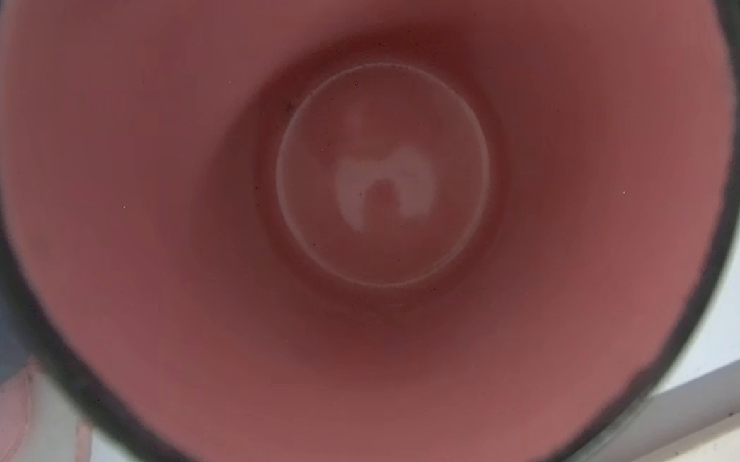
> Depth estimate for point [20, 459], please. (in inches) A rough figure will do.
about 7 in
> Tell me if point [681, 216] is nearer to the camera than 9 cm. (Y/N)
Y
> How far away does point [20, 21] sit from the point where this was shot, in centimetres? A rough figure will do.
about 5 cm
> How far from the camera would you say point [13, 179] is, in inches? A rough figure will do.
about 2 in
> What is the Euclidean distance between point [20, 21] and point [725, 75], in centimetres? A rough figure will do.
about 8 cm
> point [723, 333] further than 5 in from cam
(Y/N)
Y
